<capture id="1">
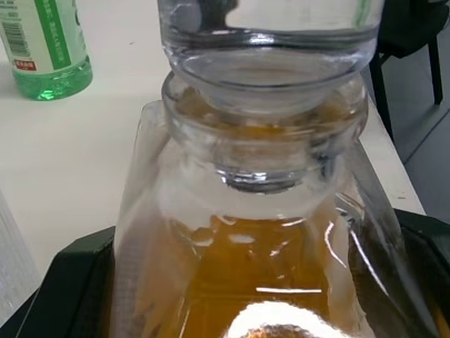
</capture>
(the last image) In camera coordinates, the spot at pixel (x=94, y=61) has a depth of 16 in.
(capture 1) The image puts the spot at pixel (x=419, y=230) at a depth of 3 in.
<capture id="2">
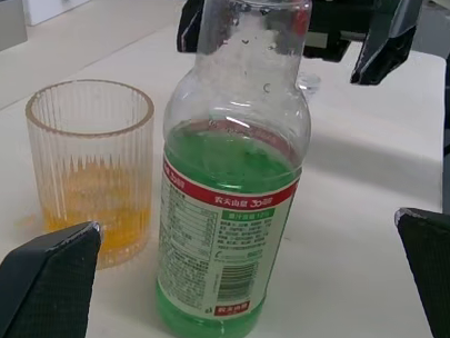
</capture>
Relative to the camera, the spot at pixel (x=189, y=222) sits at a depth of 8 in.
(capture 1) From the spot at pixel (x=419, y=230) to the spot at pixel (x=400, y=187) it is 7 in.
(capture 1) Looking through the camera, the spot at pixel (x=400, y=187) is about 9 in away.
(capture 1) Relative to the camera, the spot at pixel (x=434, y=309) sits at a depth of 3 in.
